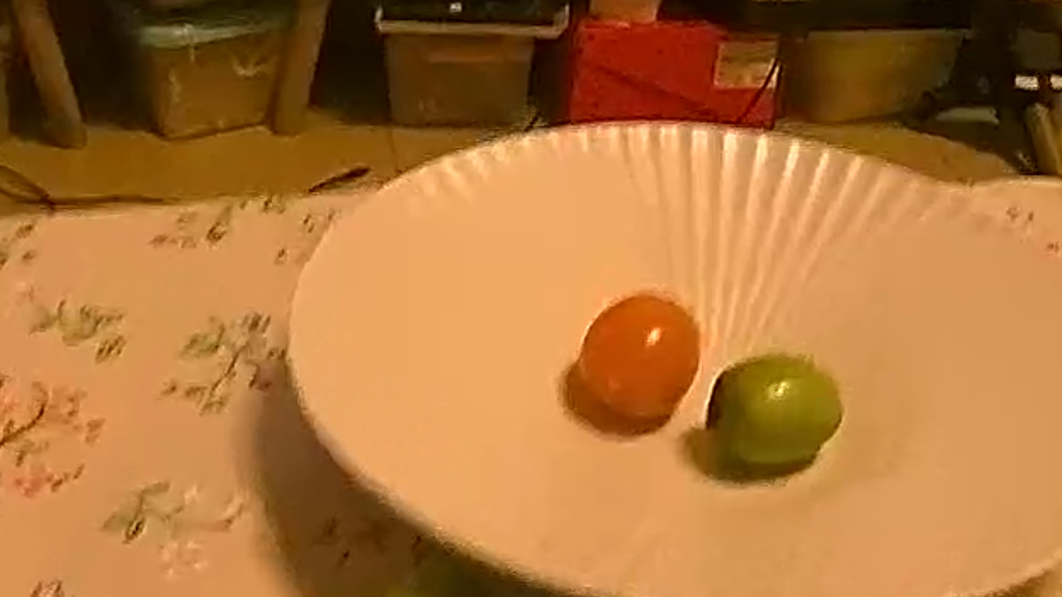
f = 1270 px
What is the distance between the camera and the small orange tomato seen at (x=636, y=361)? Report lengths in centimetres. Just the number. 31.3
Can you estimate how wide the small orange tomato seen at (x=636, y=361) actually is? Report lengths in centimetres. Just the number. 2.8
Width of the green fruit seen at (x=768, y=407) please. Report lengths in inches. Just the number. 1.3
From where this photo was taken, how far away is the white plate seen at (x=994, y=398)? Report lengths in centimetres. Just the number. 32.3
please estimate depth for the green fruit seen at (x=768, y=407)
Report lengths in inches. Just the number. 11.9
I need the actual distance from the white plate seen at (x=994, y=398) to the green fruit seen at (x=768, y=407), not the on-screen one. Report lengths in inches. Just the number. 2.5
